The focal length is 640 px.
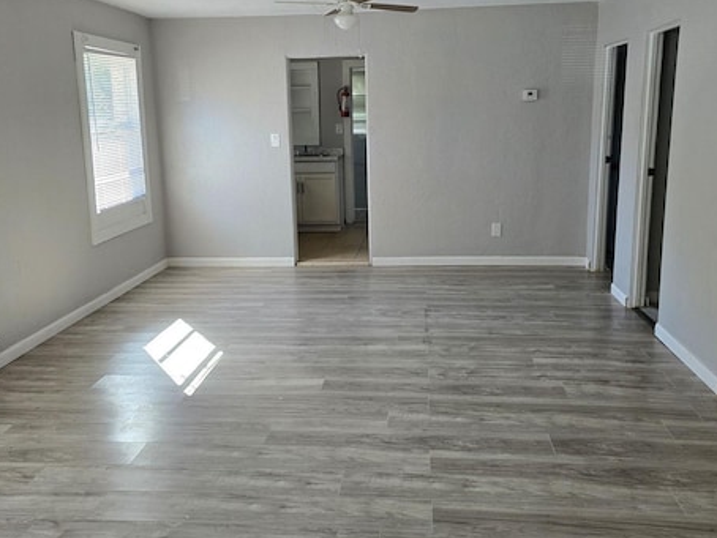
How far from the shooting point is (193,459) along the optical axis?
2925mm

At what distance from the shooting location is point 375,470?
2794mm

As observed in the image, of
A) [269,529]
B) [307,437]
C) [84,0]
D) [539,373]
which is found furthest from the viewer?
[84,0]

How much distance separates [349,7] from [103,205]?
2.55 m

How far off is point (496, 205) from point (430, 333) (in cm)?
221

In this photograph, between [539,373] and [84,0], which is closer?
[539,373]

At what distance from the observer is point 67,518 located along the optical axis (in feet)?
8.24

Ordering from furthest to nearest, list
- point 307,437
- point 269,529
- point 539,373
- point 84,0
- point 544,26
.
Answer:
point 544,26, point 84,0, point 539,373, point 307,437, point 269,529

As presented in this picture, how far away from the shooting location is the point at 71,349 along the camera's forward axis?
4.32 m

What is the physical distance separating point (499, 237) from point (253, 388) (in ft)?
11.3

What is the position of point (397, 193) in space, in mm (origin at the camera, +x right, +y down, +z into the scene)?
(384, -751, 6286)

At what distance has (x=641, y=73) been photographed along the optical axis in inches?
180

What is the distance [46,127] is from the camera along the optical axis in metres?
4.41

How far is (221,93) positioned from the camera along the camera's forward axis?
620 cm

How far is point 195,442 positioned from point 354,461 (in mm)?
788

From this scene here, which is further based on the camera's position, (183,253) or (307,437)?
(183,253)

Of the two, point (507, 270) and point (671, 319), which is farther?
point (507, 270)

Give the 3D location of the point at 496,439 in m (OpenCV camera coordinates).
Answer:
(0.65, 0.80, 3.04)

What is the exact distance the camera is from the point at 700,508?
2.48 metres

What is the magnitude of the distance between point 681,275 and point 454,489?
222cm

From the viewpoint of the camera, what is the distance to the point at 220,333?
15.1ft

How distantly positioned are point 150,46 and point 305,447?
4655 millimetres

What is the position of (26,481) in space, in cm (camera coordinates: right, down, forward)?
(-142, 91, 277)
